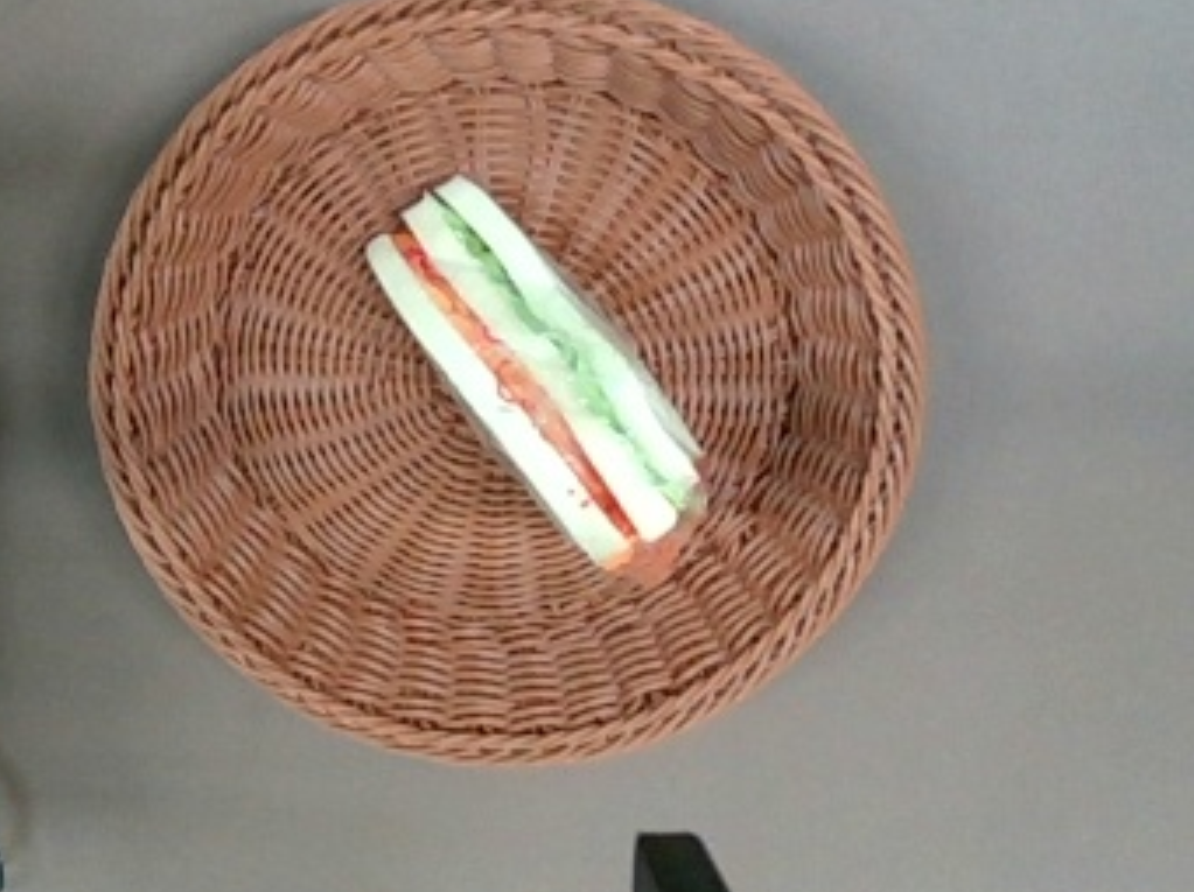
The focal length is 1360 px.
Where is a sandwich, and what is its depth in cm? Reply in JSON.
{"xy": [544, 376], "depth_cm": 43.6}
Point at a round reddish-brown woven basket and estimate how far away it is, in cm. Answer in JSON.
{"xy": [320, 508], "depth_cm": 54.1}
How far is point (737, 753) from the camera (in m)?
0.581
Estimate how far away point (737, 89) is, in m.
0.432
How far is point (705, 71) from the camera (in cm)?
43.3
